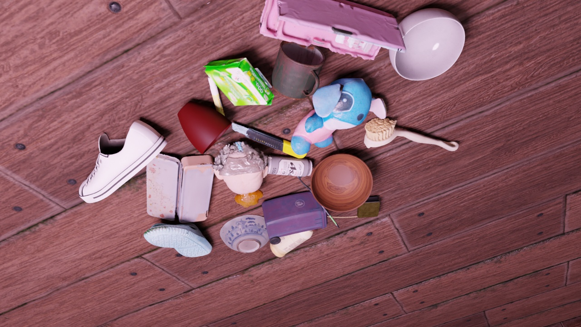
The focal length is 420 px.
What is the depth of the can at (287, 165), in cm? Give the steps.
Edges: (267, 164), (312, 168)
Actual span: about 10.6 cm
Span in pixels = sqrt((312 - 267)^2 + (168 - 164)^2) = 45 px
Depth = focal length * actual span / span in pixels = 420 * 10.6 / 45 = 98.9 cm
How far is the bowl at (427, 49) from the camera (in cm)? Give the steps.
Edges: (388, 50), (462, 50)
Actual span: about 13.6 cm
Span in pixels = 462 - 388 = 74 px
Depth = focal length * actual span / span in pixels = 420 * 13.6 / 74 = 77.2 cm
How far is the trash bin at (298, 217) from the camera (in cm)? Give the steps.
Edges: (266, 227), (324, 208)
Actual span: about 15.9 cm
Span in pixels = sqrt((324 - 266)^2 + (227 - 208)^2) = 61 px
Depth = focal length * actual span / span in pixels = 420 * 15.9 / 61 = 109.5 cm
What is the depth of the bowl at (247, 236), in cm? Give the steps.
Edges: (219, 233), (267, 233)
Actual span: about 13.5 cm
Span in pixels = 267 - 219 = 48 px
Depth = focal length * actual span / span in pixels = 420 * 13.5 / 48 = 118.1 cm
